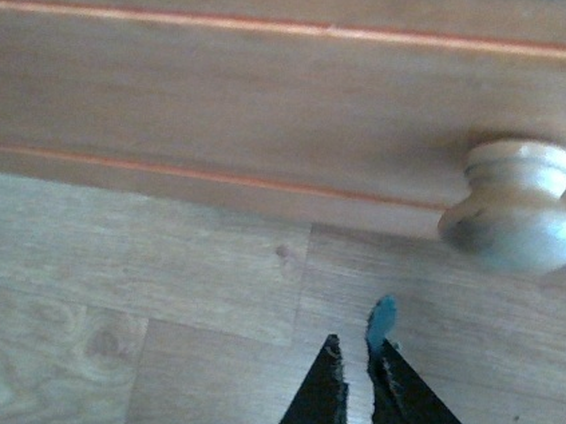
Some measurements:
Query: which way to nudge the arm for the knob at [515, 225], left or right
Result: right
